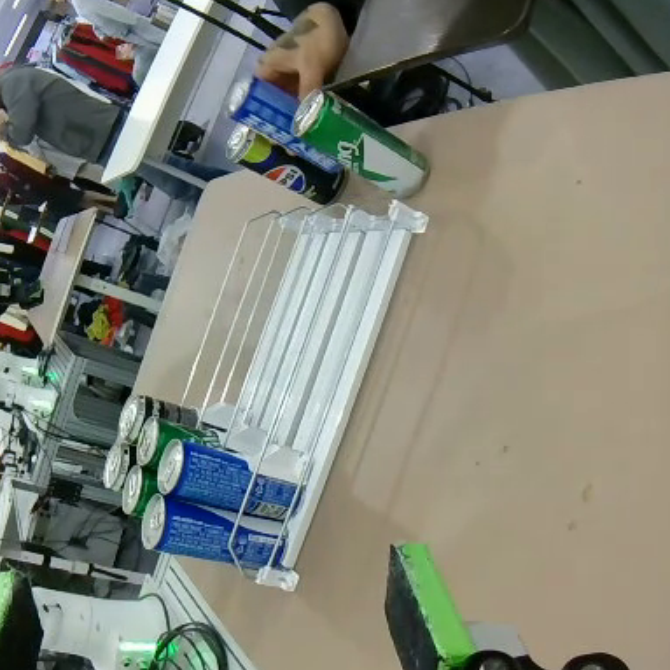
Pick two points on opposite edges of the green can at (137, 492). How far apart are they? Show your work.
Real size ≈ 4.9 cm
Edges: (128, 515), (147, 471)
Size in the image = sqrt((147 - 128)^2 + (515 - 471)^2) = 48 px
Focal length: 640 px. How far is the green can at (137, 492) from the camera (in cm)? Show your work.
Distance = focal length * real size / size in the image = 640 * 4.9 / 48 = 65.3 cm
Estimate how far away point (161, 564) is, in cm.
122.6
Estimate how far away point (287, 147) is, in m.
0.645
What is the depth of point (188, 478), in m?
0.550
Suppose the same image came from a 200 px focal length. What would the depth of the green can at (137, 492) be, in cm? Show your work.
Distance = focal length * real size / size in the image = 200 * 4.9 / 48 = 20.4 cm
